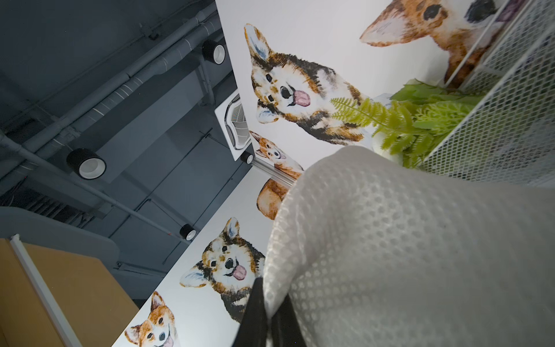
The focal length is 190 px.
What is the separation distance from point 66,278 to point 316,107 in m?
1.795

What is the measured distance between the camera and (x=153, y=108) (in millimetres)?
1953

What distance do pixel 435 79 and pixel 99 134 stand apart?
2355 millimetres

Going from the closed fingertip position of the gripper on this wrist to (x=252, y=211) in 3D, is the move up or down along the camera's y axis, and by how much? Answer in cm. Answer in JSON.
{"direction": "down", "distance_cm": 9.1}

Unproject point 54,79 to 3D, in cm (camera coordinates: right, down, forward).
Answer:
(-188.0, -78.3, 169.2)

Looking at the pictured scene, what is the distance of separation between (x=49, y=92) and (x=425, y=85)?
264.3 cm

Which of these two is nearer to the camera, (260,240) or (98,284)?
(260,240)

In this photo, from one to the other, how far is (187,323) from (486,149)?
85.1cm

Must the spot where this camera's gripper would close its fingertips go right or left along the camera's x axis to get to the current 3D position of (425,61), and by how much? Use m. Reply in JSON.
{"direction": "right", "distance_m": 0.248}

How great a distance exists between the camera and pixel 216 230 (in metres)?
0.806

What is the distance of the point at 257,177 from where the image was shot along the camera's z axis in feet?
2.982

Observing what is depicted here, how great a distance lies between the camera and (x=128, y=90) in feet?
5.021

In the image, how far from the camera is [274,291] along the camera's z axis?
0.247 ft

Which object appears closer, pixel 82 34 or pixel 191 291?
pixel 191 291

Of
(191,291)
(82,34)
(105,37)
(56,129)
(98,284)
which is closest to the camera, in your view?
(191,291)

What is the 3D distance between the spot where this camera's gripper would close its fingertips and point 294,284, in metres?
0.013

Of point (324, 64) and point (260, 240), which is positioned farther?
point (260, 240)

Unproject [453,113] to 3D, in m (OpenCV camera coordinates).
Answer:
(0.205, -0.065, 0.216)

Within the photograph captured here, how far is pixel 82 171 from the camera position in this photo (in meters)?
1.343

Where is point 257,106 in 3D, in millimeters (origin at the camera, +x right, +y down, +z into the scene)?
(-41, -213, 642)

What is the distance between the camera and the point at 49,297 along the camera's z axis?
1.020 meters

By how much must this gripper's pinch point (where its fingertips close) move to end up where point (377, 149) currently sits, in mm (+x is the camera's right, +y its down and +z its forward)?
(151, -86, 178)

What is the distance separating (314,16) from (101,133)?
217.9cm

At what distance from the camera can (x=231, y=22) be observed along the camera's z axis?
464 millimetres

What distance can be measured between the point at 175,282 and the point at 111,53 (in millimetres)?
2289

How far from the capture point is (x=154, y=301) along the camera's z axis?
0.706 metres

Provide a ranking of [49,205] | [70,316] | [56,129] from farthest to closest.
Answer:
1. [49,205]
2. [56,129]
3. [70,316]
